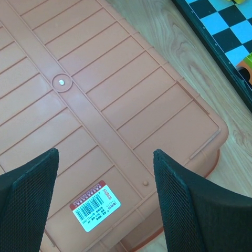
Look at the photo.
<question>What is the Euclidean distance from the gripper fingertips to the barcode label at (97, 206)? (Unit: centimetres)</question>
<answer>8.1 centimetres</answer>
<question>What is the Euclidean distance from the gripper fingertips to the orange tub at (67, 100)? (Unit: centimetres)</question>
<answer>10.7 centimetres</answer>
